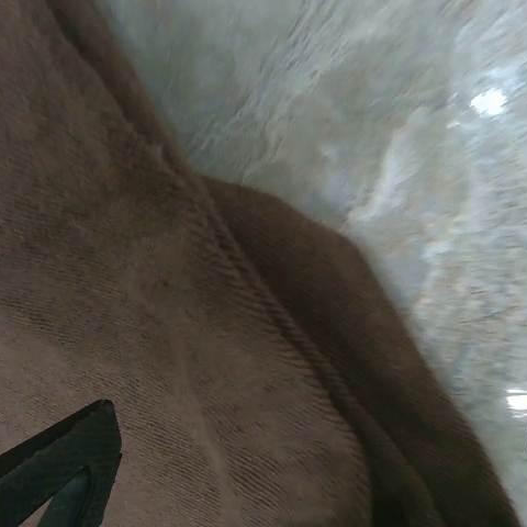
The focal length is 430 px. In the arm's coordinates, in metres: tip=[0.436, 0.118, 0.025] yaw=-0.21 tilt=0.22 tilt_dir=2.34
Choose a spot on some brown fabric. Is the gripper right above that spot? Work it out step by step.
Brown fabric: pixel (133, 280)
Going straight down, the gripper lands at: (330, 403)
Error right in the picture ≈ -0.047 m
Error up in the picture ≈ 0.028 m
Picture right, in the arm's axes = (cos(yaw), sin(yaw)) = (cos(-0.21), sin(-0.21)) = (0.978, -0.208)
Picture up, in the arm's axes = (-sin(yaw), cos(yaw)) = (0.208, 0.978)
Move = error right × picture right + error up × picture up = -0.047 × (0.978, -0.208) + 0.028 × (0.208, 0.978) = (-0.040, 0.037) m
Target = tip + move = (0.436, 0.118) + (-0.040, 0.037) = (0.396, 0.155) m
Length of the move = √((-0.040)² + 0.037²) = 0.054 m
Lined up (within 0.02 m)? 0.054 ≥ 0.02, so no
